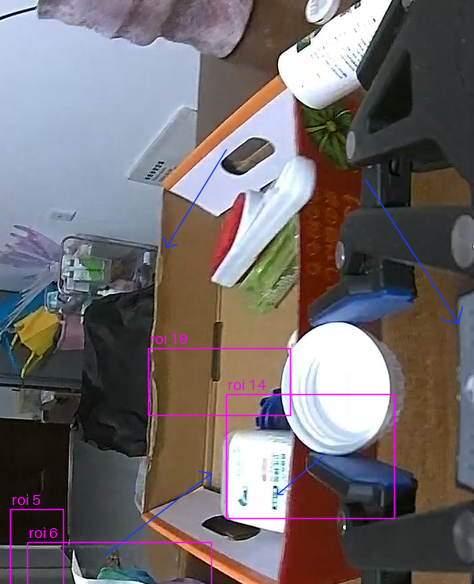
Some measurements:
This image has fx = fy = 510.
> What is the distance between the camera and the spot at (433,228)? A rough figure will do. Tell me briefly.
It's about 7 cm away.
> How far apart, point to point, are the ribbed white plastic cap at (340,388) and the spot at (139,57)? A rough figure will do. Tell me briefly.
They're about 105 cm apart.
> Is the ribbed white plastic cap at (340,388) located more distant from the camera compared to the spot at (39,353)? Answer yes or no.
No
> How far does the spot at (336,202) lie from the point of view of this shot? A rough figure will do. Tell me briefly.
That's 31 cm.
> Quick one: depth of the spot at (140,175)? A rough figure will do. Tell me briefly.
It's about 150 cm away.
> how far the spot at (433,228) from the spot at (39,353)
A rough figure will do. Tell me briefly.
~267 cm
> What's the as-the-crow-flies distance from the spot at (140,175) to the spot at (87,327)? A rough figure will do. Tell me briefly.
Best guess: 49 cm.
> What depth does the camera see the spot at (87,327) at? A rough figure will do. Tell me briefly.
Roughly 149 cm.
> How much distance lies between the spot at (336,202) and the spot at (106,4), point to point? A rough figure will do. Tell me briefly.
roughly 38 cm
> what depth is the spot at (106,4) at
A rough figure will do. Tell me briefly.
The depth is 49 cm.
